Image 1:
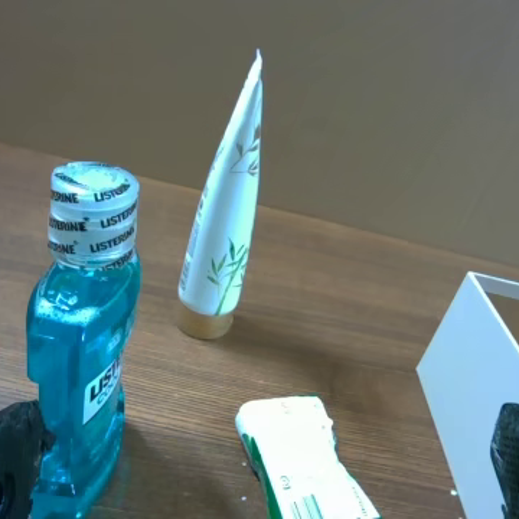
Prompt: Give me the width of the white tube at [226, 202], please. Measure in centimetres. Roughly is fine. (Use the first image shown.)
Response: 4 centimetres.

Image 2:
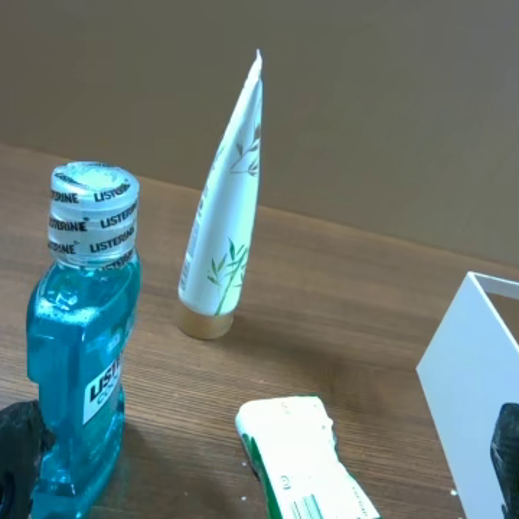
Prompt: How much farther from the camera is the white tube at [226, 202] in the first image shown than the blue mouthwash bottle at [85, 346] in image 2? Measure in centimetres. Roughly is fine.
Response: 14 centimetres.

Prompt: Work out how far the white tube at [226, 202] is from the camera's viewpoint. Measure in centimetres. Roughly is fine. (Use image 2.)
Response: 31 centimetres.

